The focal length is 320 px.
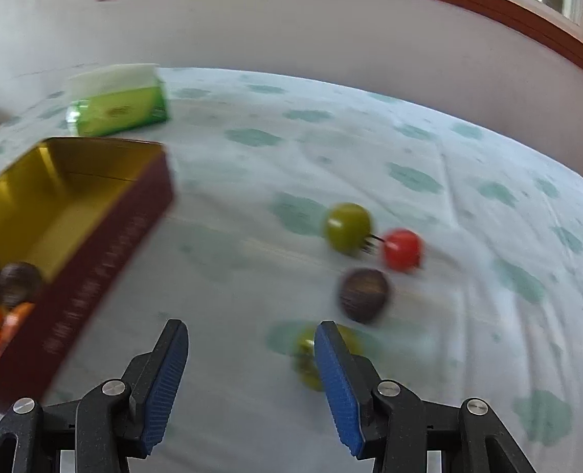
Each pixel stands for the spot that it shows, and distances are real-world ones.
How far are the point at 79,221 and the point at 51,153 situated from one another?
0.368 ft

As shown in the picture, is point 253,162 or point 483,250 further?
point 253,162

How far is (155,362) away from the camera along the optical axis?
3.15 inches

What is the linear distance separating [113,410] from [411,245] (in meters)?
0.203

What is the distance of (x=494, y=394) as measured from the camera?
0.157 metres

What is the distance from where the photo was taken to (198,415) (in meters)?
0.141

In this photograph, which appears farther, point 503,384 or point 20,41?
point 20,41

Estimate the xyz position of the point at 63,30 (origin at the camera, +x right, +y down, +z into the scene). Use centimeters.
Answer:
(-84.4, -82.6, 77.9)

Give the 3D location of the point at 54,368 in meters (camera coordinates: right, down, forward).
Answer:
(-0.138, 0.079, 0.135)

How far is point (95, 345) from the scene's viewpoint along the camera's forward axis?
0.159 metres

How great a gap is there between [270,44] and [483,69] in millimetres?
536

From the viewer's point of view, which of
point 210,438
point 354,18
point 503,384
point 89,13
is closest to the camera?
point 210,438

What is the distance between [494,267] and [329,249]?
0.153m

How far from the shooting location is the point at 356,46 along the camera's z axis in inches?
25.43

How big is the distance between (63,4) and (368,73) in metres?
1.129

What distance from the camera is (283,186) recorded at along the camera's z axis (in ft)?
0.940

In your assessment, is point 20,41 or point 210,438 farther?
point 20,41

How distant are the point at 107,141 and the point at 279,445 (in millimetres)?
280

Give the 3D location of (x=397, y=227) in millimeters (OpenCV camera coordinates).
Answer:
(91, -8, 260)

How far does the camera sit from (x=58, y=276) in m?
0.135

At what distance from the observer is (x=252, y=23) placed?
2.211 feet

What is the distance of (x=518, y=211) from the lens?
30.5cm

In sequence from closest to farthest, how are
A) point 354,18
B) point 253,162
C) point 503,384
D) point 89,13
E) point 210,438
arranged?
point 210,438 → point 503,384 → point 253,162 → point 354,18 → point 89,13
